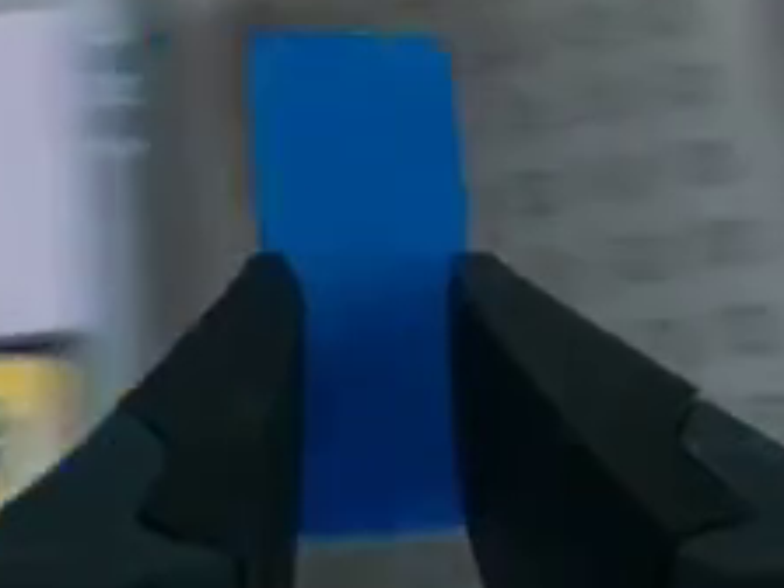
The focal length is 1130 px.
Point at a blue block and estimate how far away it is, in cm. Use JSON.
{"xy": [358, 145], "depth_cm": 10.6}
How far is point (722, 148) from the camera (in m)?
0.228
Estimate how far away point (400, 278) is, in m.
0.101
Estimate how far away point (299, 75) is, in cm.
11.0
